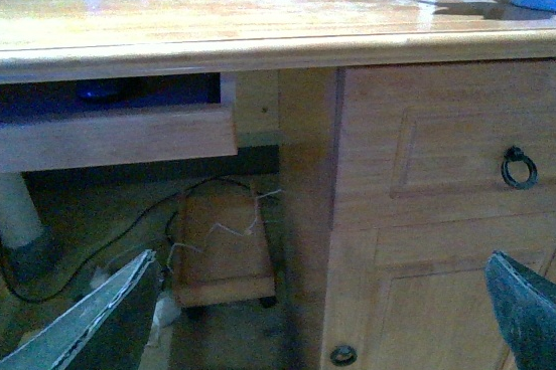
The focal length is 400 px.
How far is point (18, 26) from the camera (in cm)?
40.8
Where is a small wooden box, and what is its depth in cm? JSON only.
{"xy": [221, 247], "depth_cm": 105.6}
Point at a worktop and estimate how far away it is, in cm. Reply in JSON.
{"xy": [206, 26], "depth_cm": 38.4}
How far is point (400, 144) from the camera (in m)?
0.408
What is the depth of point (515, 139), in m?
0.423
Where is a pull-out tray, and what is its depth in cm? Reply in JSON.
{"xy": [96, 137], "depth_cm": 34.7}
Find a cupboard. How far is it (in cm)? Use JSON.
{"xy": [447, 263], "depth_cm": 52.0}
